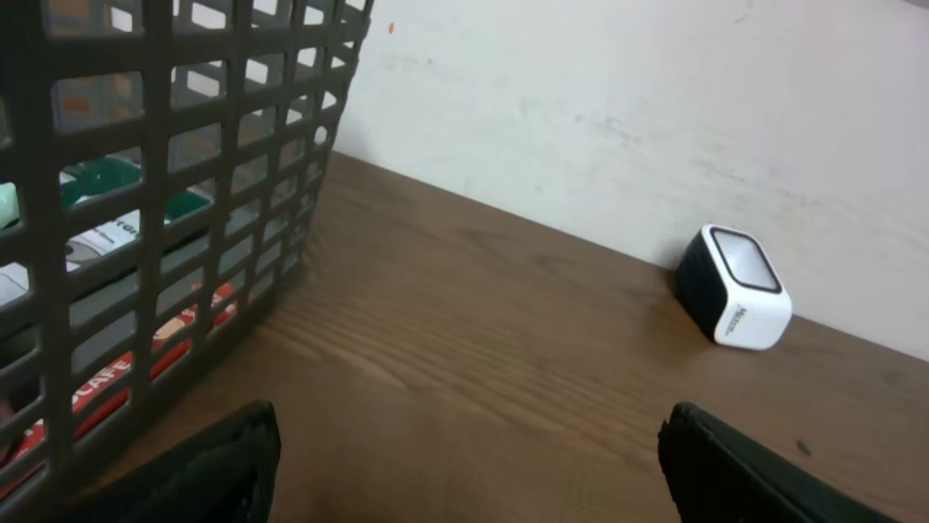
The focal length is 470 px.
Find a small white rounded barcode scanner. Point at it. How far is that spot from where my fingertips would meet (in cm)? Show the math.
Where the fingertips would meet: pixel (463, 429), depth ≈ 9.5 cm
Small white rounded barcode scanner: pixel (733, 297), depth ≈ 47.2 cm
Forward = object depth − fingertip depth = 47.2 − 9.5 = 37.7 cm
Right of the fingertips ≈ 26.8 cm
Down from the fingertips ≈ 0.1 cm
Straight-line distance = √(forward² + right² + down²) = √(37.7² + 26.8² + 0.1²) = 46.3 cm
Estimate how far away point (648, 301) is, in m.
0.528
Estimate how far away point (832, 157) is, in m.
0.528
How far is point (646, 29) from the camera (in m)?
0.500
